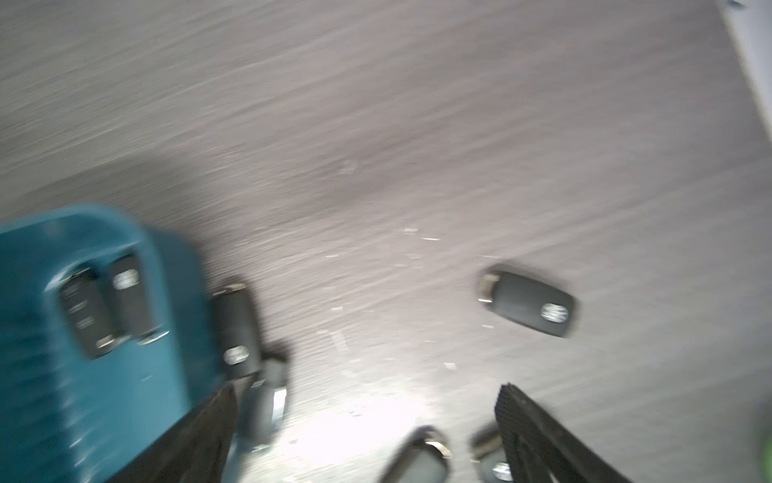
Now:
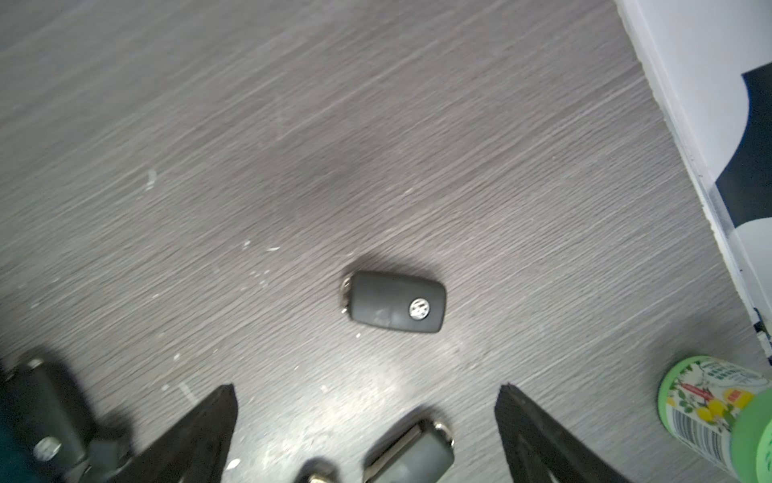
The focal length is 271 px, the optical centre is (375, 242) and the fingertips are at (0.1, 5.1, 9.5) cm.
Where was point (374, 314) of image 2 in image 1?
[514, 309]
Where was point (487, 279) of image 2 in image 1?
[610, 303]
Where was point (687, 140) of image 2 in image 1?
out of view
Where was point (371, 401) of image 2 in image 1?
[490, 387]
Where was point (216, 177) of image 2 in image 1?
[399, 174]
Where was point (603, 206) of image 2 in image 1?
[725, 262]
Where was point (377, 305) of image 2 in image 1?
[517, 302]
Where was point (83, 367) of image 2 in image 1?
[264, 299]
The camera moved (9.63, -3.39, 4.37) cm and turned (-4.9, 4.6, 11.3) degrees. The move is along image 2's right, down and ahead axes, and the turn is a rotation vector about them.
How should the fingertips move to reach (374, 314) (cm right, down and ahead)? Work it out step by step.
In image 1: (514, 309)
Lens distortion: small
Corrected for the turn = (514, 309) rotated by (4.9, -4.6, -11.3) degrees = (494, 258)
Shift in x = 494 - 374 = 120 px
Pixels from centre = 494 - 375 = 119 px
Depth = (focal length · move right - pixels from centre · move ahead) / shift = (271 · 9.63 - 119 · 4.37) / 120 = (2609.73 - 520.03) / 120 = 2089.7 / 120 = 17.4 cm
Right of the camera ≈ 0.0 cm
Down from the camera ≈ 4.3 cm
From the fingertips = (right, down, depth) - fingertips = (0.0, 4.3, 17.4) - (0.1, 5.1, 9.5) = (-0.1, -0.8, 7.9) cm
Between the fingers? no
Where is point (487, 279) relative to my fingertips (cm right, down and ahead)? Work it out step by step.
In image 1: (610, 303)
Lens distortion: small
Corrected for the turn = (610, 303) rotated by (4.9, -4.6, -11.3) degrees = (577, 235)
Shift in x = 577 - 487 = 90 px
Pixels from centre = 577 - 375 = 202 px
Depth = (focal length · move right - pixels from centre · move ahead) / shift = (271 · 9.63 - 202 · 4.37) / 90 = (2609.73 - 882.74) / 90 = 1726.99 / 90 = 19.2 cm
Right of the camera ≈ 8.0 cm
Down from the camera ≈ 2.4 cm
From the fingertips = (right, down, depth) - fingertips = (8.0, 2.4, 19.2) - (0.1, 5.1, 9.5) = (7.9, -2.7, 9.7) cm
Between the fingers? no
